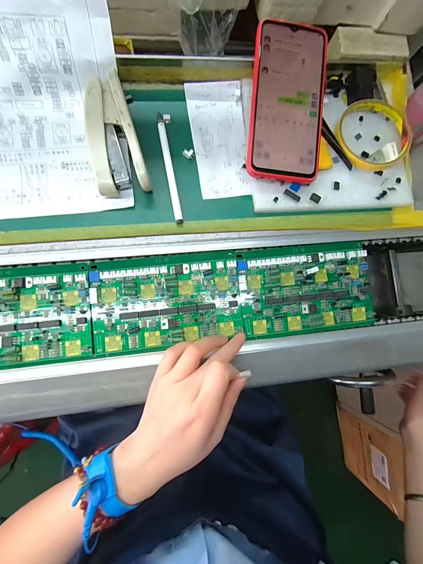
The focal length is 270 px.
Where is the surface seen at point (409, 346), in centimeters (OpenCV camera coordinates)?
(22.3, 7.3, 30.1)

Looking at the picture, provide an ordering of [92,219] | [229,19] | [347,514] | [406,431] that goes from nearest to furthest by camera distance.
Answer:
[92,219], [229,19], [406,431], [347,514]

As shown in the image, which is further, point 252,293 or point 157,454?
point 252,293

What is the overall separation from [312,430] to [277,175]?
1134 mm

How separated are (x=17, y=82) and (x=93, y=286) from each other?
0.215 m

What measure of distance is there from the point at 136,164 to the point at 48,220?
0.105 metres

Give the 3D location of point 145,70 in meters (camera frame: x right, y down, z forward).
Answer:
(-0.071, -0.228, 0.287)

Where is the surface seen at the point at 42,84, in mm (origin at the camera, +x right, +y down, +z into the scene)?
(-171, -200, 271)

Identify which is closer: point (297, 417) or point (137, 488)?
point (137, 488)

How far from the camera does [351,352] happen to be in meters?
0.290

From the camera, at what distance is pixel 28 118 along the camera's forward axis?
276 millimetres

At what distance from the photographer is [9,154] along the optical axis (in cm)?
27.2

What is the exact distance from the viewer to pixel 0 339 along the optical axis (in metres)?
0.258

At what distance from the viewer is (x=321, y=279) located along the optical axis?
309mm

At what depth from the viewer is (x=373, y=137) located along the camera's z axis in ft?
1.035

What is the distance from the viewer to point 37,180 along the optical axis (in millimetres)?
272

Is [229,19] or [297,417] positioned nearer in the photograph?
[229,19]

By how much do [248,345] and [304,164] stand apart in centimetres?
20.3

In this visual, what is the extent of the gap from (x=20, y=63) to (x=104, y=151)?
116 mm

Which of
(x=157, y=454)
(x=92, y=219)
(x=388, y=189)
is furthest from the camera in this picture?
(x=388, y=189)

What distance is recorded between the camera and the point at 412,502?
0.368 meters

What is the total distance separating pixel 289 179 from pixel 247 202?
0.164ft

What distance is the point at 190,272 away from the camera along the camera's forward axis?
289mm
